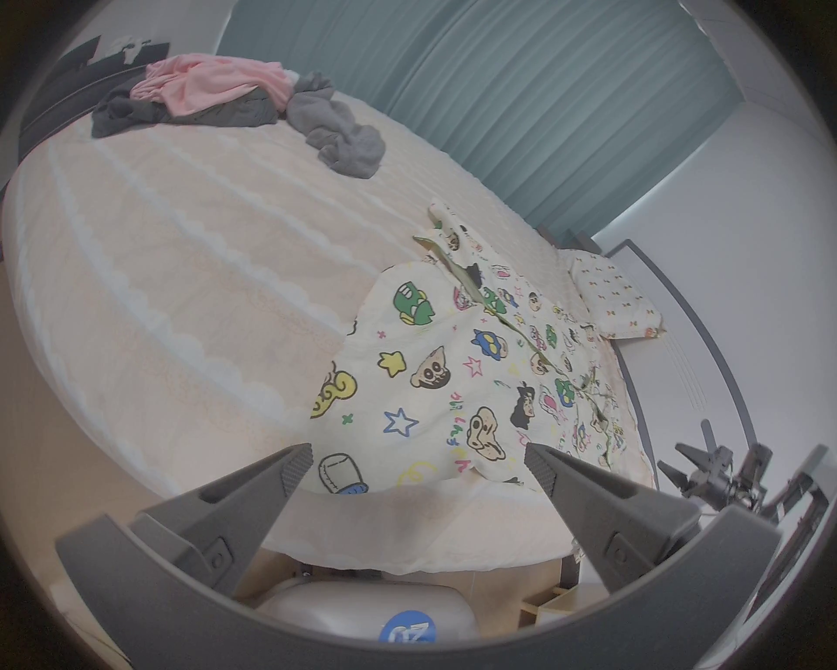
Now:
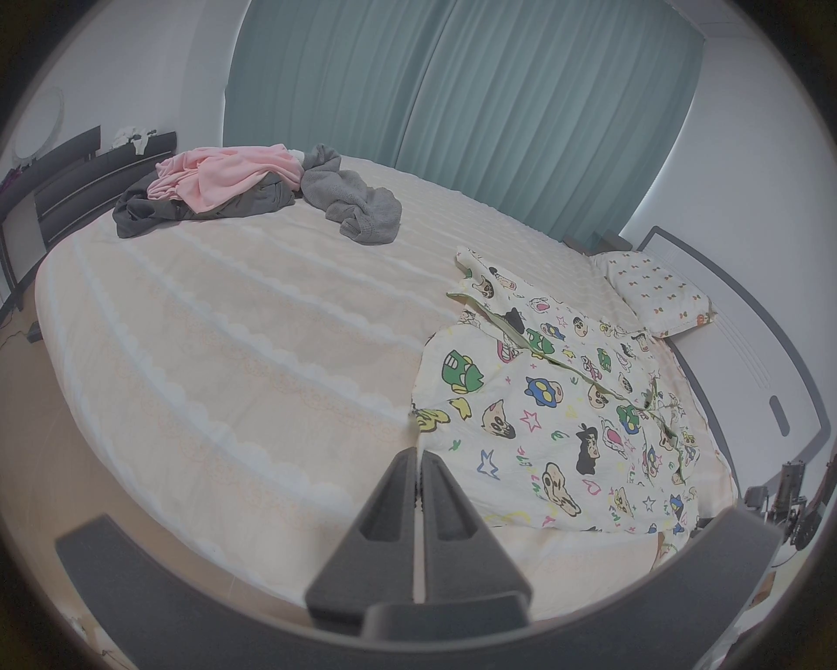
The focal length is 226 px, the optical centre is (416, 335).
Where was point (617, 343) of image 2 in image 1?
[565, 327]
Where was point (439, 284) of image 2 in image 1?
[407, 226]
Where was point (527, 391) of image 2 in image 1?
[474, 341]
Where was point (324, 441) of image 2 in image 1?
[264, 341]
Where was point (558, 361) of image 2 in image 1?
[508, 322]
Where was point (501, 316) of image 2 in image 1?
[462, 268]
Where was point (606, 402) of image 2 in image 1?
[546, 371]
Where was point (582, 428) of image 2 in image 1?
[523, 385]
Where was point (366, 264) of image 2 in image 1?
[338, 191]
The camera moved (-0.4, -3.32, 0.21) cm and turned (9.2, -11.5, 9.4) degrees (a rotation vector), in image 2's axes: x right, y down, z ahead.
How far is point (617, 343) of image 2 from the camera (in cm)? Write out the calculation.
In image 1: (565, 327)
Lens distortion: too large to triangulate
Depth by eye ~ 40.4 cm
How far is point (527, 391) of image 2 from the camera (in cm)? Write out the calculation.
In image 1: (474, 341)
Lens distortion: too large to triangulate
Depth by eye ~ 22.5 cm
